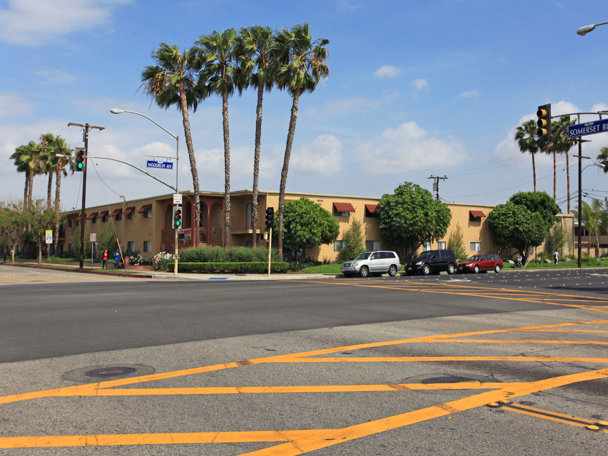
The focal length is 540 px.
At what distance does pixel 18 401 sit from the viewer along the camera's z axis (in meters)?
6.16

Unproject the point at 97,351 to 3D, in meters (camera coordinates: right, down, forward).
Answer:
(-3.38, 2.03, 8.92)

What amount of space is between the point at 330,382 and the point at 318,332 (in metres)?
4.14

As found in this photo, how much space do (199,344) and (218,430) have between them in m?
4.53

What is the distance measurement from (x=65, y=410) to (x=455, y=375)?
4791mm

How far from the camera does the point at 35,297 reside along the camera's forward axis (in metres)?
17.6

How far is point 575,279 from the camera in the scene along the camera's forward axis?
3108 centimetres

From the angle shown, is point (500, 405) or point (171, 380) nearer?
point (500, 405)

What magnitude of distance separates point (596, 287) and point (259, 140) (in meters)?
24.5

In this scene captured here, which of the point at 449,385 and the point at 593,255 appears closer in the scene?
the point at 449,385

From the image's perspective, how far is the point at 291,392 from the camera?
255 inches

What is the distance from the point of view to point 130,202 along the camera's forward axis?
52.9m

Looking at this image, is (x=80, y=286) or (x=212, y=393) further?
(x=80, y=286)

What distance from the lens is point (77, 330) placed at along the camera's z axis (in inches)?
432

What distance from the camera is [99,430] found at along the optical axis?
17.0 feet

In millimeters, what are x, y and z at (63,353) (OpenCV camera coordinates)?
(-3870, 2019, 8729)

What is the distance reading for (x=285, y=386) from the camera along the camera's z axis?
675cm

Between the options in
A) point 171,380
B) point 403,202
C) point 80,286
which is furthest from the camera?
point 403,202

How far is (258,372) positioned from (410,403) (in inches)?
92.1

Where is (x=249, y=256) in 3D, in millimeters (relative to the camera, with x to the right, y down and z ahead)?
(-3787, 2015, 38002)

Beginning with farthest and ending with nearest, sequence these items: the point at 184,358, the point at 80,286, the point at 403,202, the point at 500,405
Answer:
the point at 403,202 > the point at 80,286 > the point at 184,358 > the point at 500,405

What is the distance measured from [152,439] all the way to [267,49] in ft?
124

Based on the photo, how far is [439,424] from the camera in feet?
17.4
